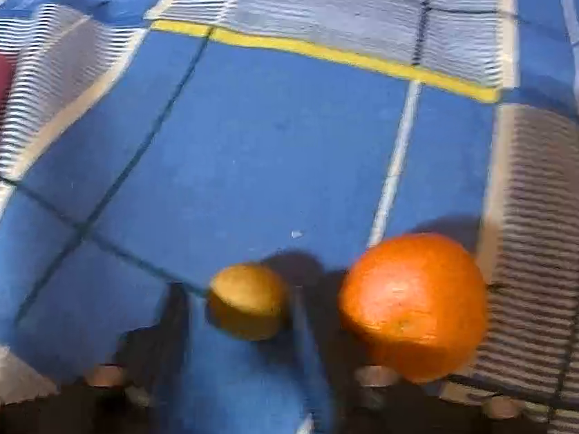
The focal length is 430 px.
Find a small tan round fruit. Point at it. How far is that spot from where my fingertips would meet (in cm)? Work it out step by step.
Where the fingertips would meet: at (244, 299), depth ≈ 12.9 cm
Small tan round fruit: at (247, 299), depth ≈ 11.3 cm
Ahead = object depth - fingertip depth = 11.3 - 12.9 = -1.6 cm
Right of the fingertips ≈ 0.1 cm
Down from the fingertips ≈ -0.4 cm
Distance = sqrt(ahead^2 + right^2 + down^2) = sqrt((-1.6)^2 + 0.1^2 + (-0.4)^2) = 1.7 cm
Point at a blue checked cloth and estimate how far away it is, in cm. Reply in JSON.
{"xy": [385, 53], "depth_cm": 16.6}
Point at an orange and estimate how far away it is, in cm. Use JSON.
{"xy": [415, 293], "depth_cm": 9.2}
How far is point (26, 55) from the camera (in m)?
0.194
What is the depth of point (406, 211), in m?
0.136
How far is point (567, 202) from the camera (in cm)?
12.0
